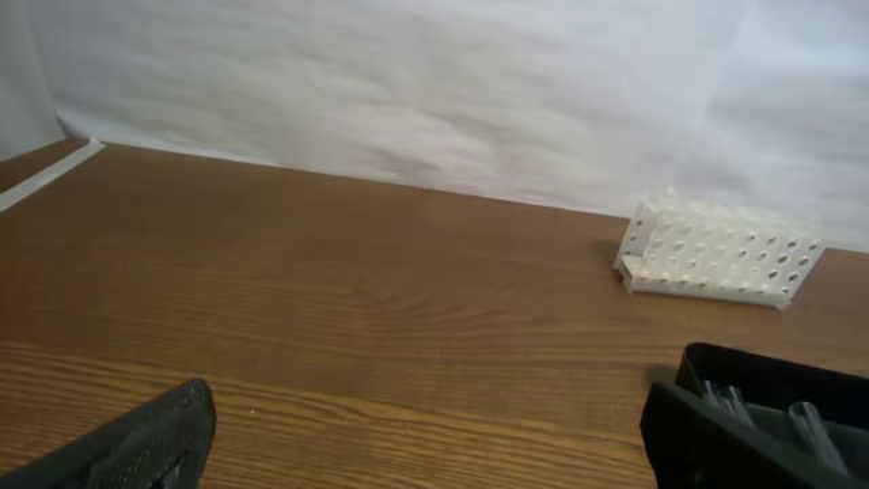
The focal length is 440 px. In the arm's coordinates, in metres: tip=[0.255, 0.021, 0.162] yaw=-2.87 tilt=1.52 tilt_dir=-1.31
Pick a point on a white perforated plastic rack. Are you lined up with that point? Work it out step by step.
White perforated plastic rack: at (708, 250)
Where the gripper would land if lowered vertically: below the picture
Error right in the picture ≈ 0.290 m
Error up in the picture ≈ 0.320 m
Picture right, in the arm's axes = (cos(yaw), sin(yaw)) = (cos(-2.87), sin(-2.87)) = (-0.963, -0.268)
Picture up, in the arm's axes = (-sin(yaw), cos(yaw)) = (0.268, -0.963)
Move = error right × picture right + error up × picture up = 0.290 × (-0.963, -0.268) + 0.320 × (0.268, -0.963) = (-0.194, -0.386) m
New position = tip + move = (0.255, 0.021) + (-0.194, -0.386) = (0.061, -0.365) m
Distance to move = √((-0.194)² + (-0.386)²) = 0.432 m
Lined up (within 0.02 m)? 0.432 ≥ 0.02, so no
